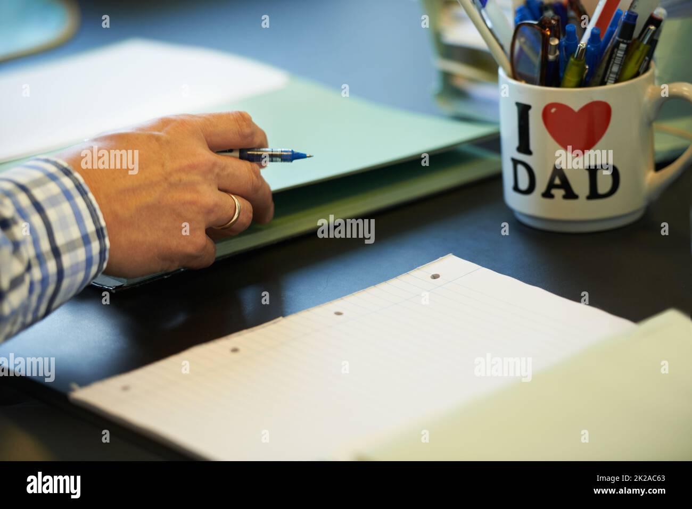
Query: Checking: how far is the spiral notebook page from my camera right now, in centimeters? Number only.
Result: 60.4
Query: What is the true 3D distance from the blue ballpoint pen in hand at (265,155) to the spiral notebook page at (353,367), in centimeters? Number only.
Result: 18.6
Query: Which is closer to the camera if you compare the point at (436,1) and the blue ballpoint pen in hand at (265,155)?
Result: blue ballpoint pen in hand at (265,155)
